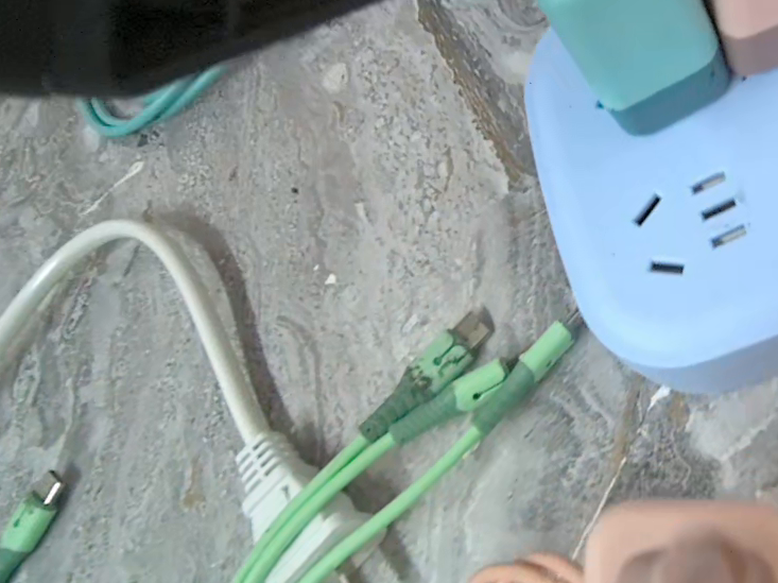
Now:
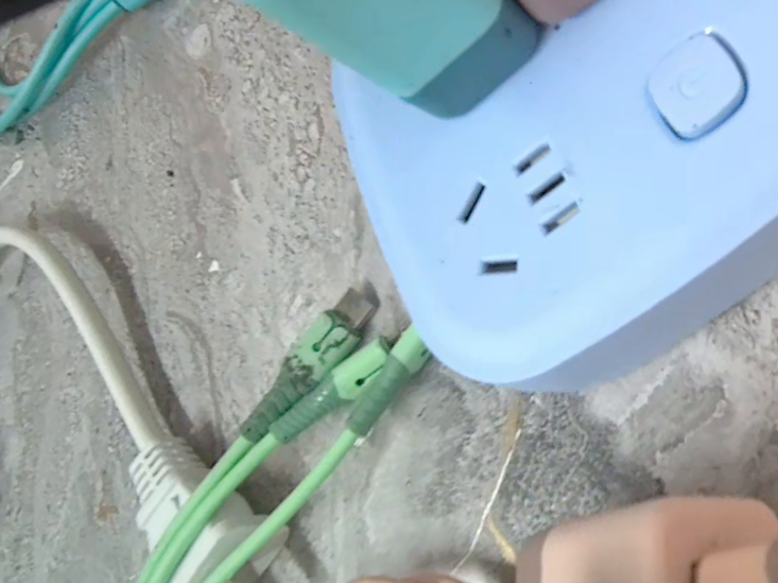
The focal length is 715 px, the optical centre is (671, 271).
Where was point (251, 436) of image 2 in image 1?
[369, 436]
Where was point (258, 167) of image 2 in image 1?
[384, 194]
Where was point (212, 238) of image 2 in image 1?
[332, 253]
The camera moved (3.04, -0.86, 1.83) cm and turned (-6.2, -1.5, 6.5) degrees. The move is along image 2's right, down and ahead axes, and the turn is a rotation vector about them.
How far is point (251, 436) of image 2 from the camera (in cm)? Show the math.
Same point in image 1: (369, 436)
Lens distortion: small, but non-square pixels can throw off triangulation
Estimated depth ≈ 16.4 cm
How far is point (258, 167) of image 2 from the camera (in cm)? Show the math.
Same point in image 1: (384, 194)
Lens distortion: small
Without the rotation = (384, 194) rotated by (6.2, 1.5, -6.5) degrees = (390, 148)
Disparity in x = 390 − 258 = 132 px
Pixels from centre = 390 − 671 = -281 px
Depth = (focal length × move right − pixels from centre × move ahead) ÷ disparity = (715 × 3.04 − (-281) × 1.83) ÷ 132 = (2173.6 − (-514.23)) ÷ 132 = 2687.83 ÷ 132 = 20.4 cm
